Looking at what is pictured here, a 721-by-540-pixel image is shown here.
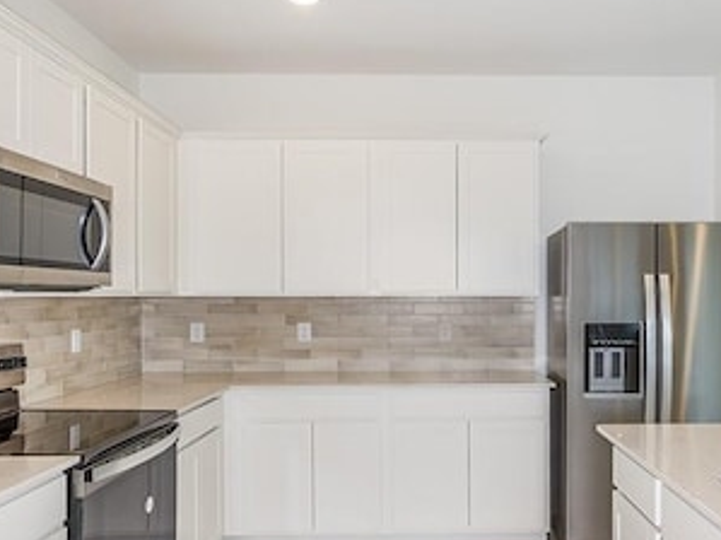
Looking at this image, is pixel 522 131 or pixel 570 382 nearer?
pixel 570 382

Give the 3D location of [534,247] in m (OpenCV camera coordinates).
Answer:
(0.93, -0.12, 3.94)

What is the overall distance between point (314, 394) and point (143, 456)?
1.31 metres

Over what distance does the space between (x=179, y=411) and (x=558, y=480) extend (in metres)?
1.86

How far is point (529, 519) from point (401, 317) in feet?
4.32

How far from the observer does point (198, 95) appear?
4493 mm

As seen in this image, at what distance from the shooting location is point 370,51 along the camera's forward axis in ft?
12.9

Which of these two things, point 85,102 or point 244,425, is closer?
point 85,102

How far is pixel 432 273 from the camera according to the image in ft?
13.0

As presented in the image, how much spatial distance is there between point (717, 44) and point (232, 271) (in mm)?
2743

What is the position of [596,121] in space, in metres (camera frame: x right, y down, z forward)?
(1.38, -0.86, 4.30)

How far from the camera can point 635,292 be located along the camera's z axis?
138 inches

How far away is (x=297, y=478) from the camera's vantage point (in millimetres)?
3790

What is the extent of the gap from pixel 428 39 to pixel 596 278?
4.67 ft

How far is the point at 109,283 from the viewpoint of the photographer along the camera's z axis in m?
3.14

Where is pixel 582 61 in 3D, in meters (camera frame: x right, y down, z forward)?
(1.19, -1.11, 3.98)

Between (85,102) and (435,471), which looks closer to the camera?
(85,102)

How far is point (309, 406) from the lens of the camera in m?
3.80

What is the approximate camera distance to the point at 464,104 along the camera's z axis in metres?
4.32

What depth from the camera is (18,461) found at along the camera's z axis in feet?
7.06

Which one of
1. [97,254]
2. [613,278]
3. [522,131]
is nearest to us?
[97,254]

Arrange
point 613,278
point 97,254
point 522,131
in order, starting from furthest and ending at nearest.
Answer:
point 522,131, point 613,278, point 97,254

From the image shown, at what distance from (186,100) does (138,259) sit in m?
1.28
